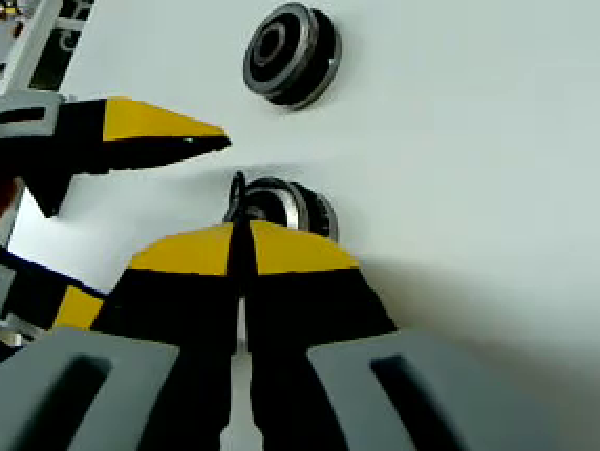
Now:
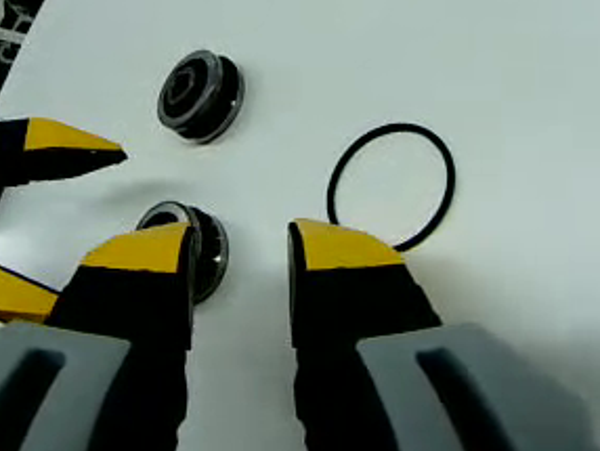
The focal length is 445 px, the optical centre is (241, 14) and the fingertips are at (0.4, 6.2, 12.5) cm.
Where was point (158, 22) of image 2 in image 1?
out of view
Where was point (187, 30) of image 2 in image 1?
out of view
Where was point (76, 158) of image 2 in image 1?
[167, 146]
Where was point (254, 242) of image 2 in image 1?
[362, 219]
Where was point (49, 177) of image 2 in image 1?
[133, 166]
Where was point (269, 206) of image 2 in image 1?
[375, 178]
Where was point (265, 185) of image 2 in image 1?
[370, 154]
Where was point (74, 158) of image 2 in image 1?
[165, 147]
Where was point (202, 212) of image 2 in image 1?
[306, 189]
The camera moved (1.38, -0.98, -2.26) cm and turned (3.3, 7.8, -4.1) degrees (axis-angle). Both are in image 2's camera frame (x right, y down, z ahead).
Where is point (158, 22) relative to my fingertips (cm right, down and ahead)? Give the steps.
Match in image 1: out of view, so can't triangulate
Depth by eye ~ 31.9 cm
Right of the camera = (x - centre x) * depth / focal length = (158 - 241) * 31.9 / 445 = -5.9 cm
Down from the camera = (y - centre y) * depth / focal length = (22 - 14) * 31.9 / 445 = 0.6 cm
Offset = (right, down, depth) - fingertips = (-5.9, 0.6, 31.9) - (0.4, 6.2, 12.5) = (-6.3, -5.6, 19.4) cm
Would closing now pinch that exact spot? no
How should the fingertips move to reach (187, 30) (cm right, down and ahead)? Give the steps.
Match in image 1: out of view, so can't triangulate
Depth by eye ~ 27.8 cm
Right of the camera = (x - centre x) * depth / focal length = (187 - 241) * 27.8 / 445 = -3.4 cm
Down from the camera = (y - centre y) * depth / focal length = (30 - 14) * 27.8 / 445 = 1.0 cm
Offset = (right, down, depth) - fingertips = (-3.4, 1.0, 27.8) - (0.4, 6.2, 12.5) = (-3.8, -5.2, 15.3) cm
Would closing now pinch that exact spot? no
